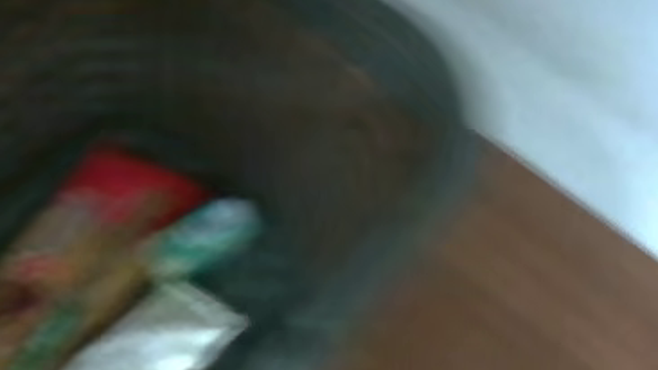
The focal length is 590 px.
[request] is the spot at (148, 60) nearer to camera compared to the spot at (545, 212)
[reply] yes
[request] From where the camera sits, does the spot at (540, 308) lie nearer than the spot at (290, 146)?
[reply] no
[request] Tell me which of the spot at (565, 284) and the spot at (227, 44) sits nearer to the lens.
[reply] the spot at (227, 44)
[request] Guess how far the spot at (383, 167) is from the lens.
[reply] about 33 centimetres
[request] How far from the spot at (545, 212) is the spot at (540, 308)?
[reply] about 11 centimetres
